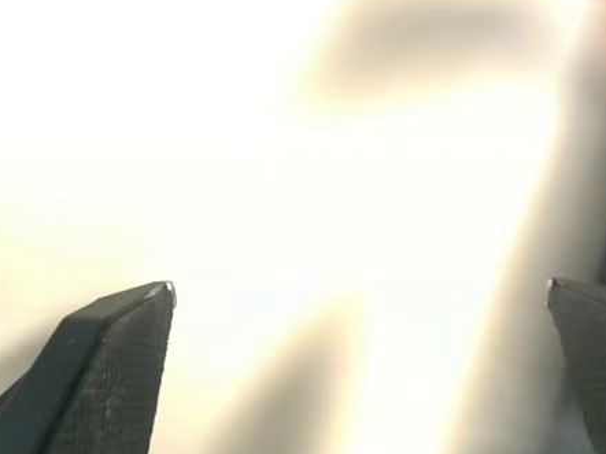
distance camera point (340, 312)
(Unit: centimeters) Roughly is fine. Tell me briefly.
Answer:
The depth of point (340, 312) is 14 centimeters.
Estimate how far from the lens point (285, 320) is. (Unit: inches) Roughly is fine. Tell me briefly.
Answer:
Measured from the camera, point (285, 320) is 5 inches away.
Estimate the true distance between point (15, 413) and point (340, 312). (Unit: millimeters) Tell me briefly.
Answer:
Point (15, 413) and point (340, 312) are 90 millimeters apart.
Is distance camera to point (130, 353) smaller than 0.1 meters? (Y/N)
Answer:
Y.
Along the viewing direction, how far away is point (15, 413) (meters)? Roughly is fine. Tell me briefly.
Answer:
Measured from the camera, point (15, 413) is 0.06 meters away.
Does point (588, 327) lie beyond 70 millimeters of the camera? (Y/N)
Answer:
Y.
